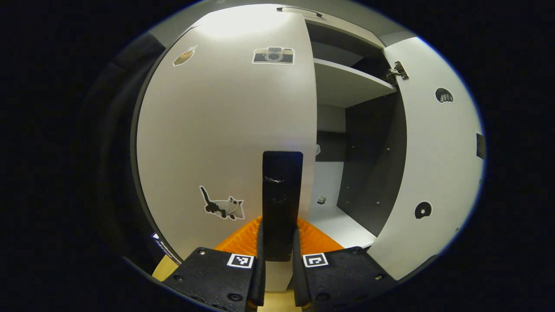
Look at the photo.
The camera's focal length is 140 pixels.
I'd like the distance from the camera to the spot at pixel column 194, row 222.
Answer:
about 14.4 centimetres
What distance separates the spot at pixel column 260, row 209 from the camera?
Answer:
about 15.1 centimetres
At what distance from the camera does the spot at pixel column 301, row 58 appear?
Answer:
about 13.1 centimetres
If I'm looking through this camera, how far away is the spot at pixel column 353, row 99?
Answer:
about 33.1 centimetres
How far is the spot at pixel column 268, row 94 from me, looking through this camera?
Answer:
about 13.4 centimetres
